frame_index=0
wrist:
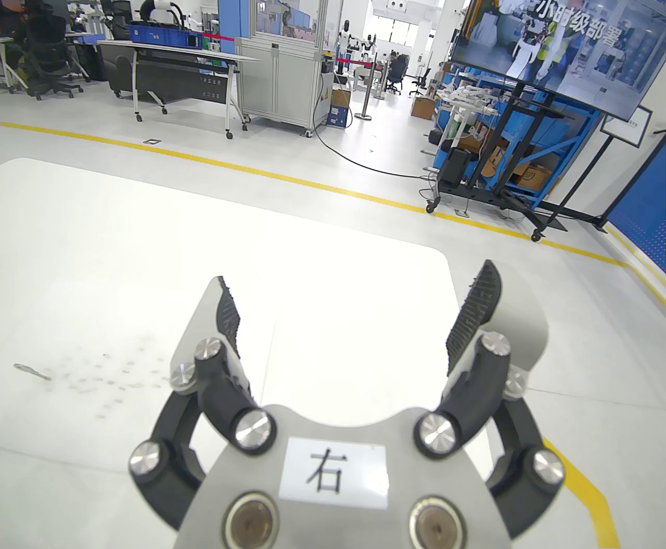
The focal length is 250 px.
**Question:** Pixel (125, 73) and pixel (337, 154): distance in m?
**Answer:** 3.12 m

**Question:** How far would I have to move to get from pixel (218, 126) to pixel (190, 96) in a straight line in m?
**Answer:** 0.43 m

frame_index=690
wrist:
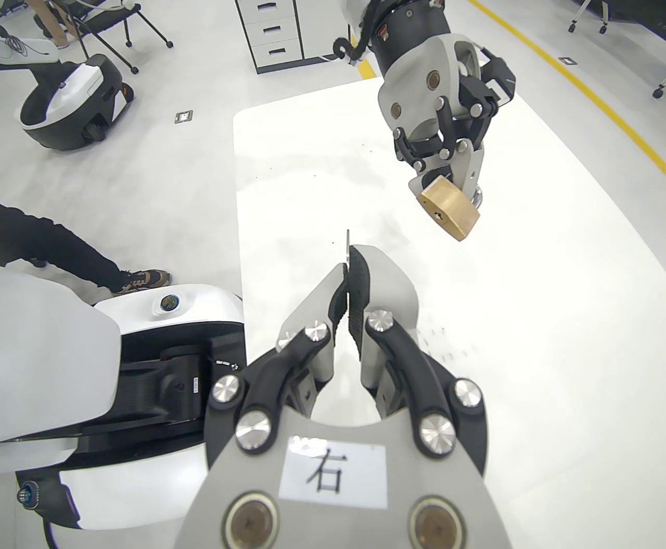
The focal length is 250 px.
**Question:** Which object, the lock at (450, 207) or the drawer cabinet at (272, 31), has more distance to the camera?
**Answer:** the drawer cabinet

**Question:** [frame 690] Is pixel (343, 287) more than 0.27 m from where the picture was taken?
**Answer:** no

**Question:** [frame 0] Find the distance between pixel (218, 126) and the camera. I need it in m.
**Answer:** 2.89 m

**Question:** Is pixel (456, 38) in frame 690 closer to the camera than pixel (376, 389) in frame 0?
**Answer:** yes

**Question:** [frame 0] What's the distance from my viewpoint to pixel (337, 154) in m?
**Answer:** 2.77 m

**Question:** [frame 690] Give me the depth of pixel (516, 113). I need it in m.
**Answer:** 0.45 m

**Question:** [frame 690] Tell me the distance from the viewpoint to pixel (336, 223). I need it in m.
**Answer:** 0.39 m

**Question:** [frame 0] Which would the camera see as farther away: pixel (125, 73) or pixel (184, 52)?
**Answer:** pixel (125, 73)

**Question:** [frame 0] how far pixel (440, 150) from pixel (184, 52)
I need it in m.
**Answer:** 2.84 m

